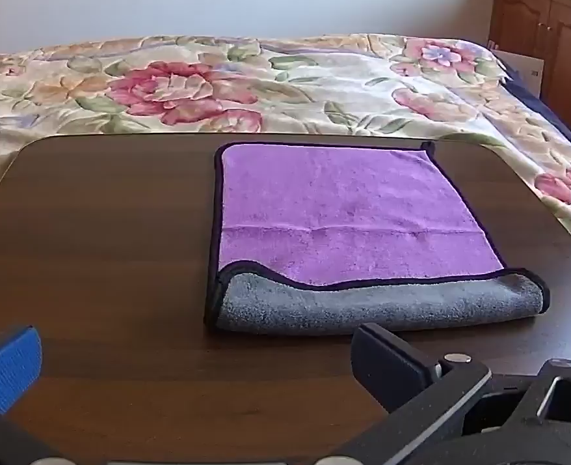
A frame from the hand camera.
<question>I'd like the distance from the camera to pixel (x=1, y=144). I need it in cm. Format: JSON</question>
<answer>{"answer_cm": 57.9}</answer>
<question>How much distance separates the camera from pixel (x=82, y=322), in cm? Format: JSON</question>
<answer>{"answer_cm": 33.7}</answer>
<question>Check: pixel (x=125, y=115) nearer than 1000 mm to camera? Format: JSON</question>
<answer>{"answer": true}</answer>
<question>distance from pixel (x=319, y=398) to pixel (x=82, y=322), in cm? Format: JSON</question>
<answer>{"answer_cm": 18.2}</answer>
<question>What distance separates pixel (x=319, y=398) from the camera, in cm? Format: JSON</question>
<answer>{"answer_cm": 31.0}</answer>
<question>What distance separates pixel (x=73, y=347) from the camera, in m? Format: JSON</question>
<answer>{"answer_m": 0.315}</answer>
